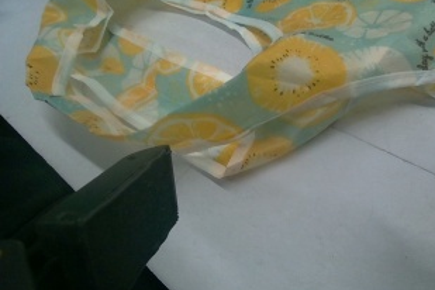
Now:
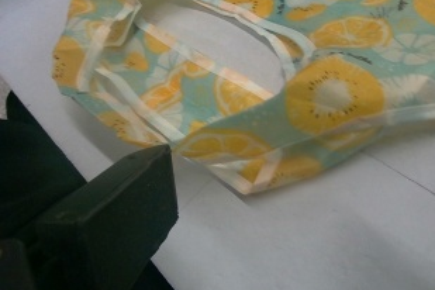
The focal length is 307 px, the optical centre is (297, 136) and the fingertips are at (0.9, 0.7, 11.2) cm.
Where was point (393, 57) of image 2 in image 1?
[356, 33]
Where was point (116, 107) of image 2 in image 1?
[90, 107]
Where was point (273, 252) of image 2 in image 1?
[251, 231]
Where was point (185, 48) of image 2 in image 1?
[157, 47]
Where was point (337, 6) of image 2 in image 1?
out of view
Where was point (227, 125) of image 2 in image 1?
[193, 109]
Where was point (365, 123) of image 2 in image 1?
[330, 97]
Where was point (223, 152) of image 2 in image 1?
[194, 138]
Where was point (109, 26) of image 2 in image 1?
[81, 32]
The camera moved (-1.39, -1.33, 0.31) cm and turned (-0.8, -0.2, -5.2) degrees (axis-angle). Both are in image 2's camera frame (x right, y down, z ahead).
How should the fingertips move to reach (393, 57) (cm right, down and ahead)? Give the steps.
Match in image 1: (356, 33)
Lens distortion: small
Corrected for the turn = (356, 33) rotated by (0.8, 0.2, 5.2) degrees = (367, 34)
Shift in x = 367 − 393 = -26 px
Pixels from centre = 367 − 297 = 70 px
Depth = (focal length × move right − pixels from centre × move ahead) ÷ shift = (307 × (-1.39) − 70 × 0.31) ÷ (-26) = (-426.73 − 21.7) ÷ (-26) = -448.43 ÷ (-26) = 17.2 cm
Right of the camera = (x − centre x) × depth ÷ focal length = (393 − 297) × 17.2 ÷ 307 = 5.4 cm
Down from the camera = (y − centre y) × depth ÷ focal length = (57 − 136) × 17.2 ÷ 307 = -4.4 cm
From the fingertips = (right, down, depth) − fingertips = (5.4, -4.4, 17.2) − (0.9, 0.7, 11.2) = (4.5, -5.1, 6.0) cm
If I closed now, would that point be between the fingertips? no
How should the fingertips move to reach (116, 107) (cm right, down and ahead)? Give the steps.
Match in image 1: (90, 107)
Lens distortion: small
Corrected for the turn = (90, 107) rotated by (0.8, 0.2, 5.2) degrees = (95, 84)
Shift in y = 84 − 107 = -23 px
Pixels from centre = 84 − 136 = -52 px
Depth = (focal length × move down − pixels from centre × move ahead) ÷ shift = (307 × (-1.33) − (-52) × 0.31) ÷ (-23) = (-408.31 − (-16.12)) ÷ (-23) = -392.19 ÷ (-23) = 17.1 cm
Right of the camera = (x − centre x) × depth ÷ focal length = (116 − 297) × 17.1 ÷ 307 = -10.1 cm
Down from the camera = (y − centre y) × depth ÷ focal length = (107 − 136) × 17.1 ÷ 307 = -1.6 cm
From the fingertips = (right, down, depth) − fingertips = (-10.1, -1.6, 17.1) − (0.9, 0.7, 11.2) = (-11.0, -2.3, 5.9) cm
If I closed now, would that point be between the fingertips? no
